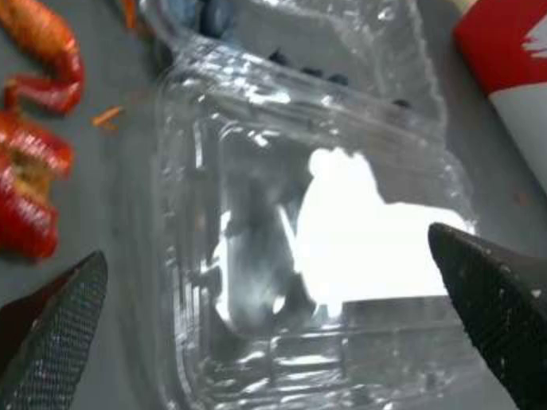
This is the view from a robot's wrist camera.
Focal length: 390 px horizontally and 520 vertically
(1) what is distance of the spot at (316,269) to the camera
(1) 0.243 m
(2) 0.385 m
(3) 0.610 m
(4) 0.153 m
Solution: (4) 0.153 m
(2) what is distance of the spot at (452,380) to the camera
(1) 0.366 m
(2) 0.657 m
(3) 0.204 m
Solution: (3) 0.204 m
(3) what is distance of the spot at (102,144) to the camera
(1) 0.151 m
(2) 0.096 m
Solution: (1) 0.151 m
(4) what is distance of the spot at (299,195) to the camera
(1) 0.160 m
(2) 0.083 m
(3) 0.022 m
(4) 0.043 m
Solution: (1) 0.160 m
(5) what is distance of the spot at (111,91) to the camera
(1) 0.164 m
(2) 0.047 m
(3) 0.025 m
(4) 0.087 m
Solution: (1) 0.164 m
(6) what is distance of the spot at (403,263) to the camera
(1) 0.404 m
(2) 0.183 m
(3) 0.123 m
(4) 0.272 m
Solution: (2) 0.183 m
